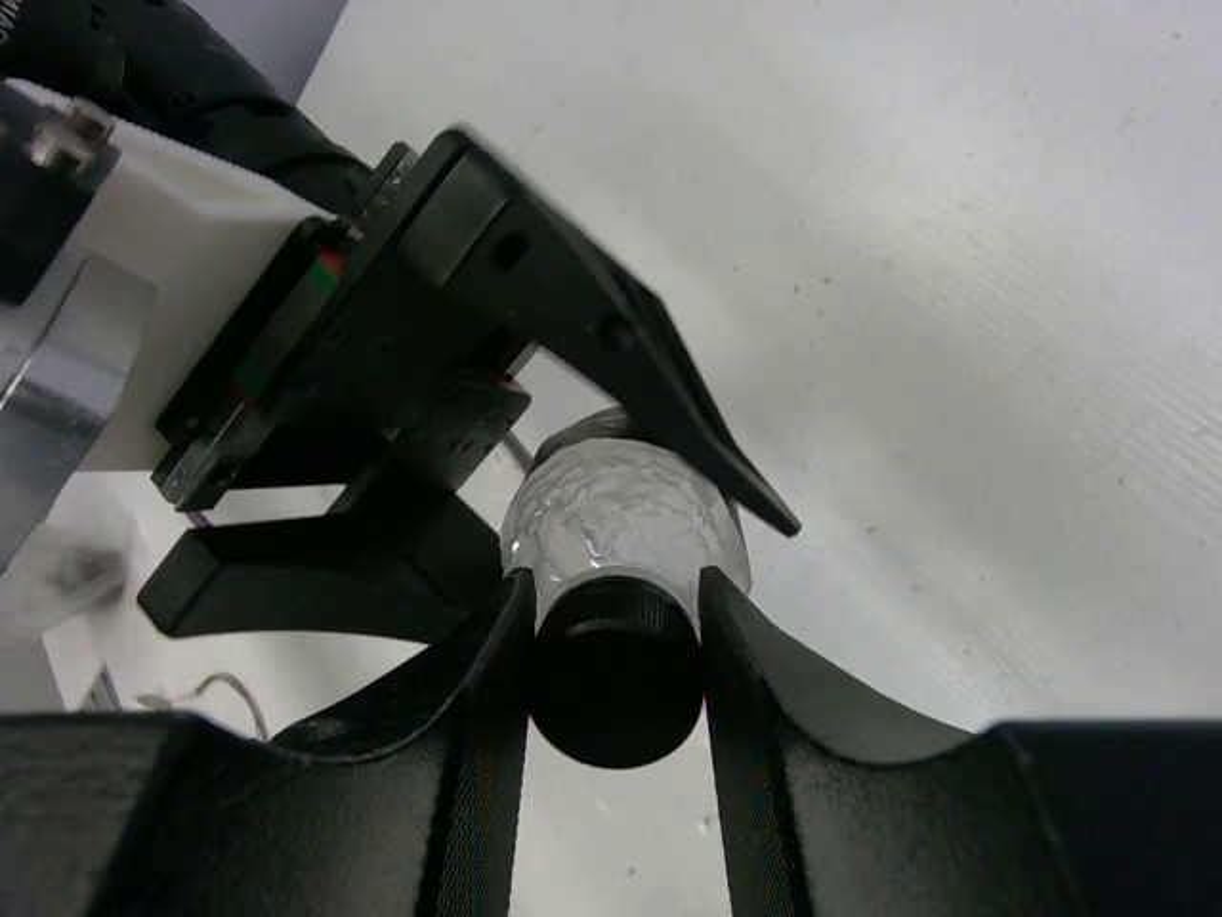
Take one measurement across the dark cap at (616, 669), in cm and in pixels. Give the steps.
Actual size ~ 3.0 cm
Endpoints: (616, 577), (616, 767)
Apparent size = 767 - 577 = 190 px
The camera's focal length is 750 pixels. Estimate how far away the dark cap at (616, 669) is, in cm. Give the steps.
Depth = focal length * actual size / apparent size = 750 * 3.0 / 190 = 11.8 cm
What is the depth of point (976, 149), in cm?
33.2
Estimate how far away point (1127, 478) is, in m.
0.295
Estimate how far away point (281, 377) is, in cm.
14.5
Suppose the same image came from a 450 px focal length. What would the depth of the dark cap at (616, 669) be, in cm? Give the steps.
Depth = focal length * actual size / apparent size = 450 * 3.0 / 190 = 7.1 cm
